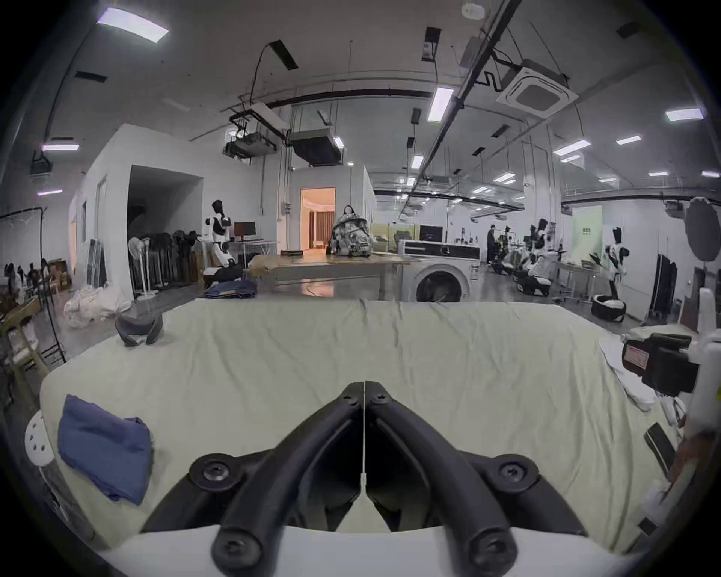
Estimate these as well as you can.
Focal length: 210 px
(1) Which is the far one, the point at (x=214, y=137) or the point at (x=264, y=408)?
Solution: point at (x=214, y=137)
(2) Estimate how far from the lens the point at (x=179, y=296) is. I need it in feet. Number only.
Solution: 8.8
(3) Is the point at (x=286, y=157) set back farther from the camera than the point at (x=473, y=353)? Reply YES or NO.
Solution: YES
